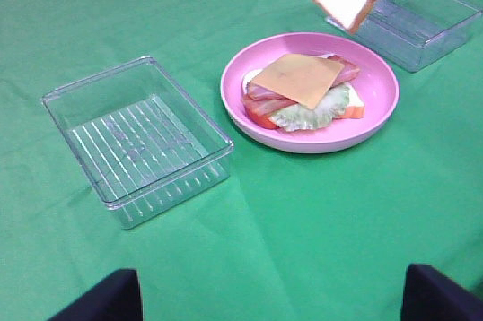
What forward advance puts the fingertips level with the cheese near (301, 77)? 43.4 centimeters
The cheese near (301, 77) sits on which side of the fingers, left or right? right
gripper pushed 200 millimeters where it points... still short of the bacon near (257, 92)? yep
